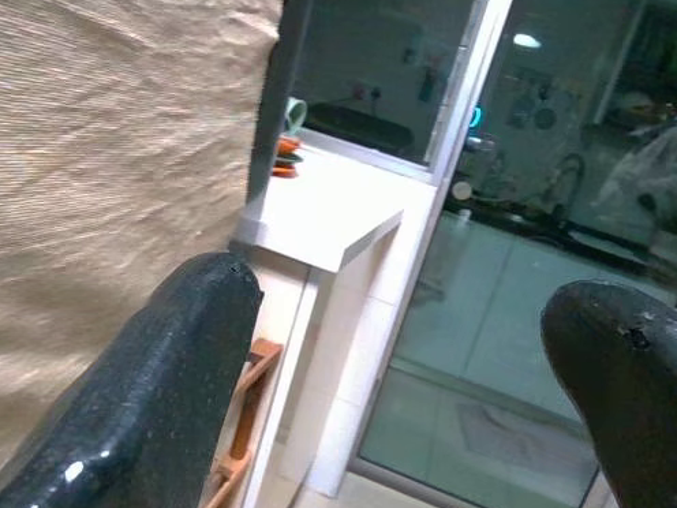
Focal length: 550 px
Prompt: From where this photo was taken, how far away is the beige woven cover near (75,170)? Round it. Write numbers in words.
Response: twenty-eight centimetres

Prompt: The surface at (175,277) is how far from the camera? Round it. Write numbers in words.
Response: nine centimetres

Prompt: Tell which is farther away: the surface at (565,372) or the surface at (451,96).
Response: the surface at (451,96)

